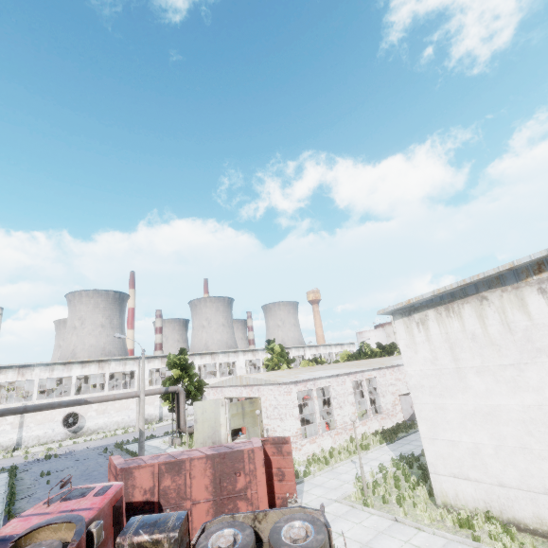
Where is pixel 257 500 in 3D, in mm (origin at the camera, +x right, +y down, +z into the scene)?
(-643, 8778, 11841)

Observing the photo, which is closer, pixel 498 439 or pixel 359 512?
pixel 498 439

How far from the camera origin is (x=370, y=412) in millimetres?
26135

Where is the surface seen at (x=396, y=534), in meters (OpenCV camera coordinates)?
(4.35, 9.33, 11.05)

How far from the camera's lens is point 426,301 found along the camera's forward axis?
13.5 m

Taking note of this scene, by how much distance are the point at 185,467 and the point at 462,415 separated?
1098cm

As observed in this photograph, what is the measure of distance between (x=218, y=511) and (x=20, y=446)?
129ft

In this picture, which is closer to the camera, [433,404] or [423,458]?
[433,404]

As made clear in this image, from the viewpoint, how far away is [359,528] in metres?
11.6

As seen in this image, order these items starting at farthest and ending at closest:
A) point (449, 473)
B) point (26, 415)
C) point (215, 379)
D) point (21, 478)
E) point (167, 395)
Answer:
point (215, 379) → point (26, 415) → point (167, 395) → point (21, 478) → point (449, 473)

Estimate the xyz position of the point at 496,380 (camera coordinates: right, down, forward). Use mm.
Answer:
(8121, 3903, 11300)

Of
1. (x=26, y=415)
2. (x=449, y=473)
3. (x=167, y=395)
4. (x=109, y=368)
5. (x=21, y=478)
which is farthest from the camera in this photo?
(x=109, y=368)

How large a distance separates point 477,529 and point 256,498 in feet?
25.8

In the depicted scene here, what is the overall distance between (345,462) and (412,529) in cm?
815

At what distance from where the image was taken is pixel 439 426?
12.6 meters

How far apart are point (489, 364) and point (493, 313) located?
6.26 feet

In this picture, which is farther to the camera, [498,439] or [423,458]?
[423,458]

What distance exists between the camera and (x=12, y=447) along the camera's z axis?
35.7 metres

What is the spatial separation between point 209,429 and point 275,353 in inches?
640

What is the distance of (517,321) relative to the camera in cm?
1099

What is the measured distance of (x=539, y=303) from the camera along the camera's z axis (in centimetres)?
1057

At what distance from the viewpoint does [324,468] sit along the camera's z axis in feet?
60.7

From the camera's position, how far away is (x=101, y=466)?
2481 centimetres
